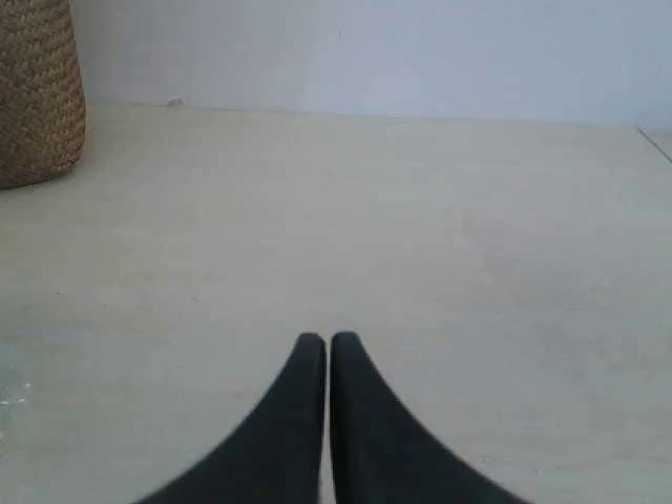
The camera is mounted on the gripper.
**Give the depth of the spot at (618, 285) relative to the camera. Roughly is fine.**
Around 0.42 m.

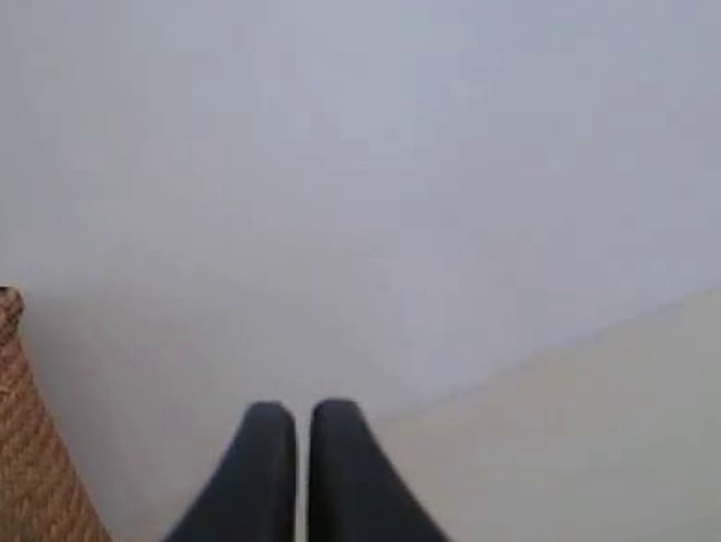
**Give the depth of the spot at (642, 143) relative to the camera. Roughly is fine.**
Around 0.66 m.

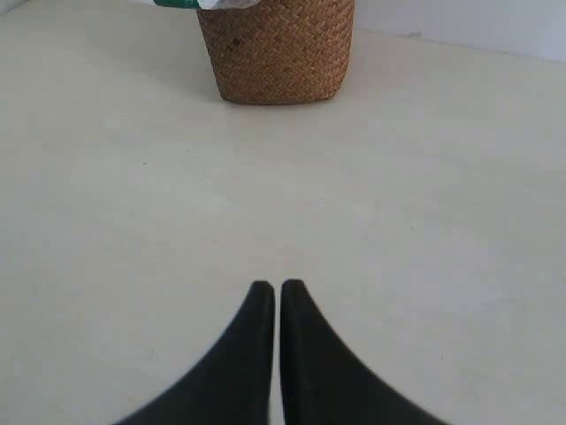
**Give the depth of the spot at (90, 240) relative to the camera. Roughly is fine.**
Around 0.48 m.

